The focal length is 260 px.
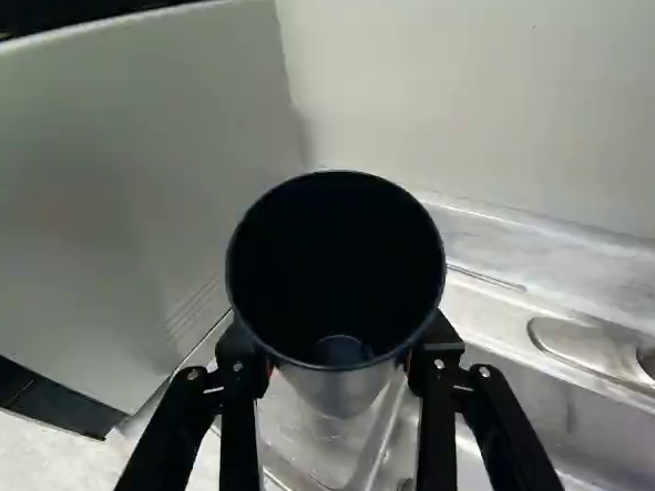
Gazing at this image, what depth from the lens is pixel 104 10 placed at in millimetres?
183

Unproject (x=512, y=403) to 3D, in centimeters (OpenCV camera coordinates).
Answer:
(7.4, 6.3, 10.1)

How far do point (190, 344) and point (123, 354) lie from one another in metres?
0.07

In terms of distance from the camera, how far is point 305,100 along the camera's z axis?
403mm

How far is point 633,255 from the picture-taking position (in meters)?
0.29

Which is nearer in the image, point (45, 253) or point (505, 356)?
point (45, 253)

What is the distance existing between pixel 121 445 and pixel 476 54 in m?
0.56

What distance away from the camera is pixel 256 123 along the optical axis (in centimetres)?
29.8

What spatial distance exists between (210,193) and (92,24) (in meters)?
0.14

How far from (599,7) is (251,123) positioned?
0.33 m

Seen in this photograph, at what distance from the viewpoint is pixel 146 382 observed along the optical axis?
0.28m

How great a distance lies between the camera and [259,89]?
28.7cm

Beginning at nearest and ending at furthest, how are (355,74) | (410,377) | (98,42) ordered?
(410,377) < (98,42) < (355,74)

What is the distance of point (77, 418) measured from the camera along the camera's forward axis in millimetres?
223

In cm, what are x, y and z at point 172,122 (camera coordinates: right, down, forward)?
(-12.6, -10.0, 22.1)

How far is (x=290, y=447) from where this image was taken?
26.3 cm

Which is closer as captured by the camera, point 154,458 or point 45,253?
point 154,458

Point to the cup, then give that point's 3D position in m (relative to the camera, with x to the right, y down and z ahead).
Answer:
[338,270], at (0.007, 0.016, 0.165)
